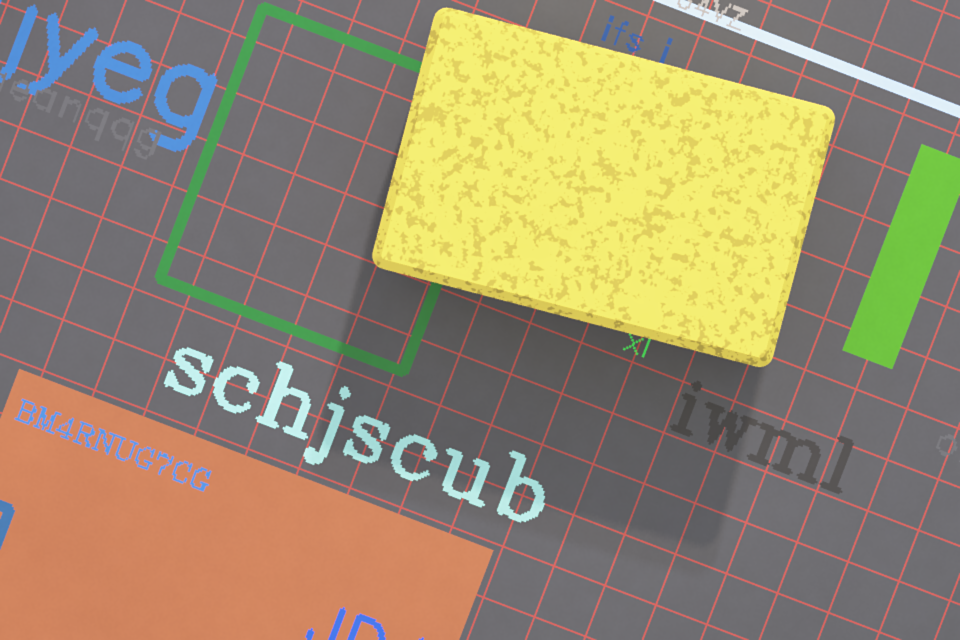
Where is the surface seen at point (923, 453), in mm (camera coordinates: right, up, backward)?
(98, -30, -549)

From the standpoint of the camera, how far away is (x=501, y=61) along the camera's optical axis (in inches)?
20.24

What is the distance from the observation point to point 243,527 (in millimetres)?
549

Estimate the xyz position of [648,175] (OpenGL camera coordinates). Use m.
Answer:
(0.035, 0.030, -0.514)

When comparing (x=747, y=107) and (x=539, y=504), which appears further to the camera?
(x=539, y=504)

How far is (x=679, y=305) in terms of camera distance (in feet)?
1.689

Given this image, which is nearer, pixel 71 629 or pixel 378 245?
pixel 378 245

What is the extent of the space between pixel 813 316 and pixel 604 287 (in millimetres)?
59

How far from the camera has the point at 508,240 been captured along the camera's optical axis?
1.688ft

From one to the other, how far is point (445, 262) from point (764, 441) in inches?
3.43

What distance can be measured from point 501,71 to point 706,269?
0.059 m

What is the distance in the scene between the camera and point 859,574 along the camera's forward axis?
1.802 feet

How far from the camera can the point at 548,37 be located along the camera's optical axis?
1.690 feet

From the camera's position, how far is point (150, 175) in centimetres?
54.8

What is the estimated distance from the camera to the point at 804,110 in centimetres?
51.4

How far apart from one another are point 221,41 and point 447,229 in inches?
2.91
